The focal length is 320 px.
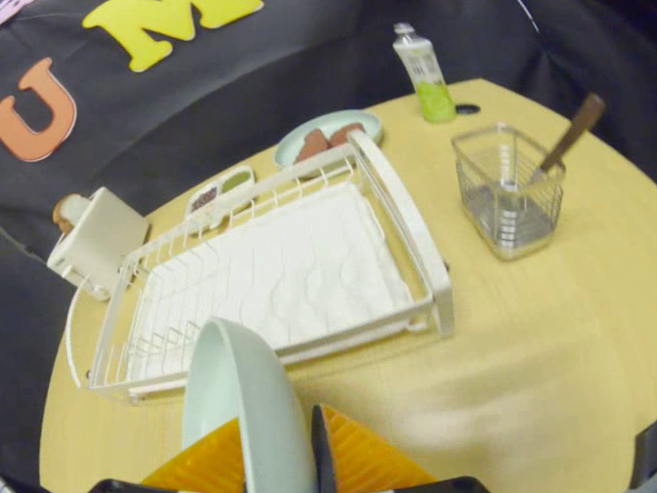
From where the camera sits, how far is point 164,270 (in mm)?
485

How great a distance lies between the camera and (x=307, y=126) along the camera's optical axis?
623mm

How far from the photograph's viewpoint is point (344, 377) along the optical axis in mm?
261

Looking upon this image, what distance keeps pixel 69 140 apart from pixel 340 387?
2.971 ft

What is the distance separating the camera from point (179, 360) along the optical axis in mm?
336

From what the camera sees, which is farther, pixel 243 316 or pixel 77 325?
pixel 77 325

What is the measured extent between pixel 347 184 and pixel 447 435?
371mm

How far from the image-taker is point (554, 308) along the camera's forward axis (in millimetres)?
228

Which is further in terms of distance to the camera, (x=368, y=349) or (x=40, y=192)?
(x=40, y=192)

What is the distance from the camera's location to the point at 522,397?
18.8 centimetres

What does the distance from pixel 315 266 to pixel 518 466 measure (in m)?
0.32

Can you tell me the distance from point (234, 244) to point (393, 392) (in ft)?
1.07

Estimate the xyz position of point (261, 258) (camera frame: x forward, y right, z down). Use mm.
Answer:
(406, -88, 17)

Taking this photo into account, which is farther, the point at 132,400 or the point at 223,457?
the point at 132,400

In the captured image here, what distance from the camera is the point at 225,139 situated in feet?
2.36

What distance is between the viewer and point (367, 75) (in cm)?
65.3

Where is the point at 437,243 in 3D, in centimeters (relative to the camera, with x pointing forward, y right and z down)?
(33.0, 12.0, -0.6)

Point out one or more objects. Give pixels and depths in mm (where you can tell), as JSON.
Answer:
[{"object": "clear wire-mesh basket", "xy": [506, 192]}, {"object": "white wire dish rack", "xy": [283, 283]}, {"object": "pale wooden bench", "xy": [537, 337], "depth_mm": 218}, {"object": "pale mint-green round plate", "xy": [254, 434]}, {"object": "brown-handled spoon", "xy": [571, 137]}]
